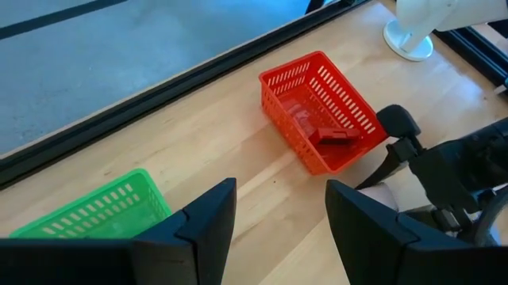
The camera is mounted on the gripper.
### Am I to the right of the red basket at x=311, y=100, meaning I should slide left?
no

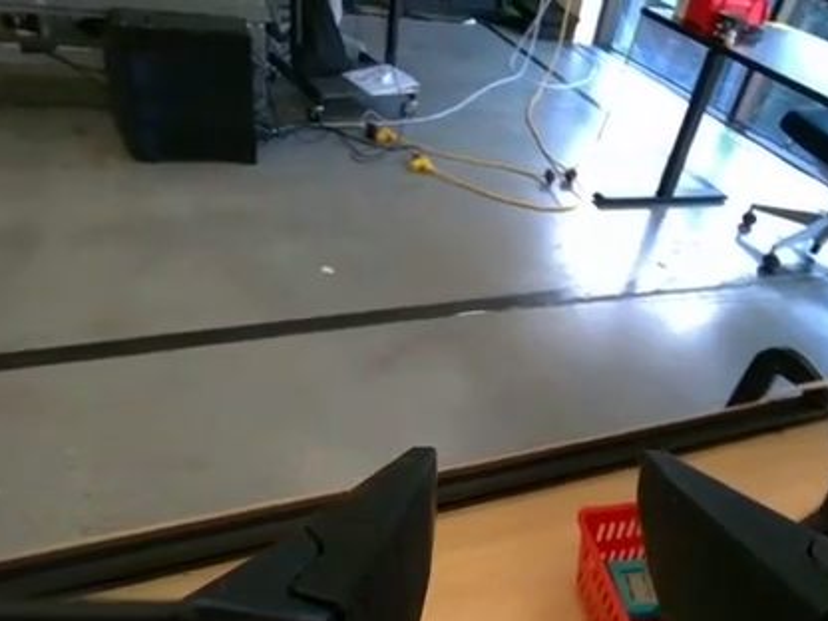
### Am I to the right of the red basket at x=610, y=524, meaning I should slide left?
no

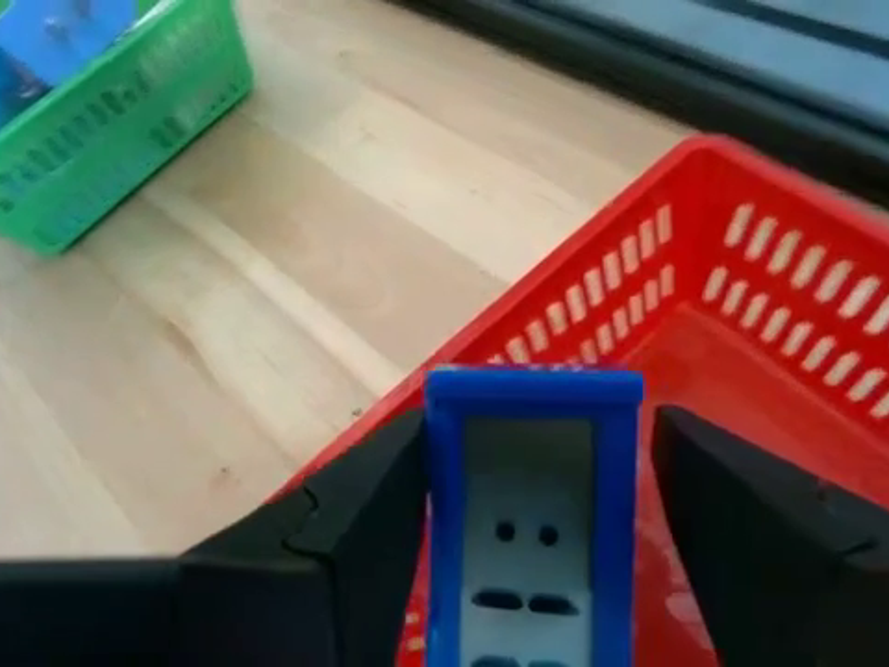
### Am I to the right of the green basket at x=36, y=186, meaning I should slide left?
yes

